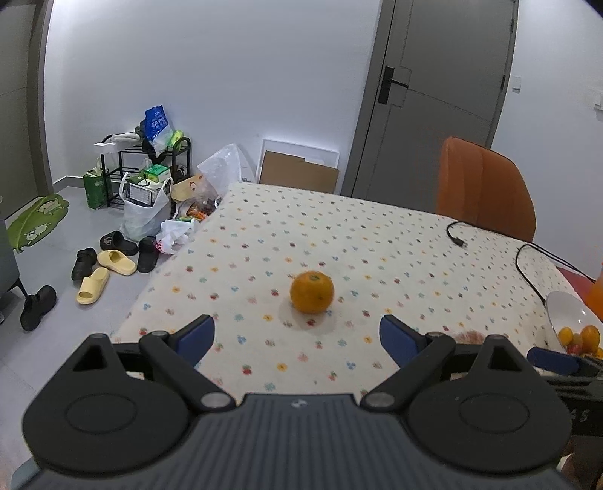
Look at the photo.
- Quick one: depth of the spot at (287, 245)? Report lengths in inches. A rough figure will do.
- 13 inches
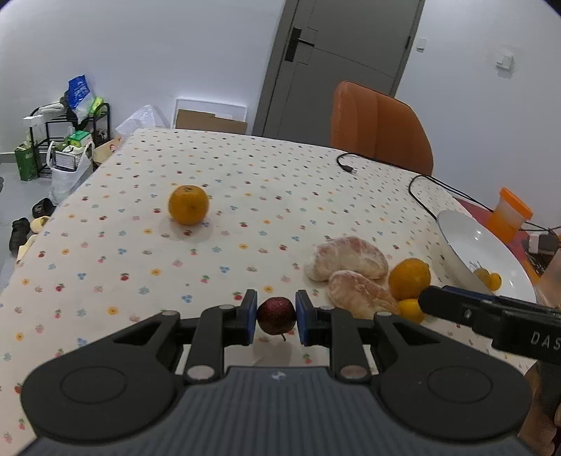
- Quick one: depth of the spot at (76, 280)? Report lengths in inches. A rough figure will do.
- 6 inches
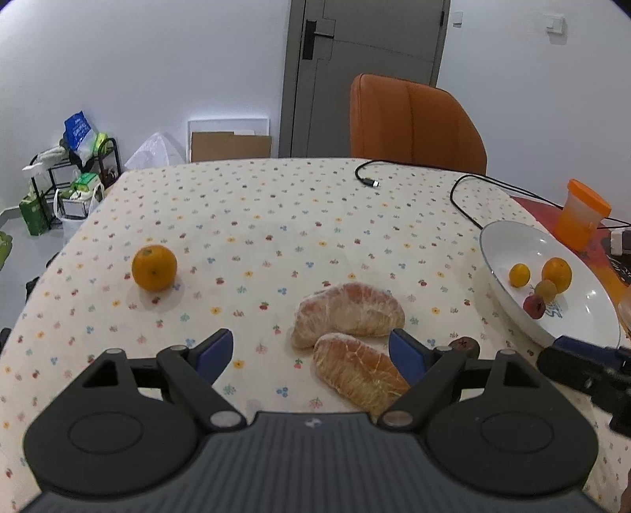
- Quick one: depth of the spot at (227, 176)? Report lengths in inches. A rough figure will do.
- 16 inches
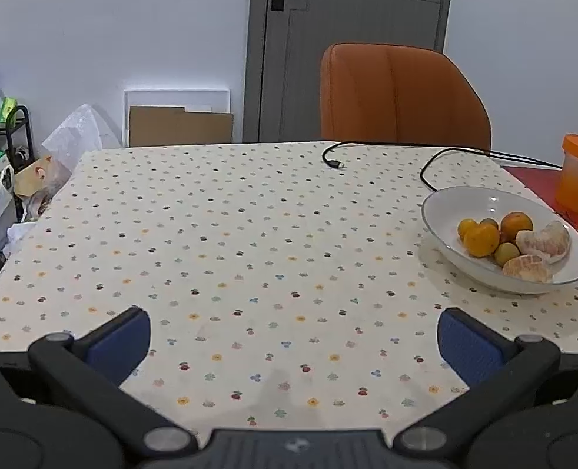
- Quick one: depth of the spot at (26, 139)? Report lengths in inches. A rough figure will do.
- 67 inches
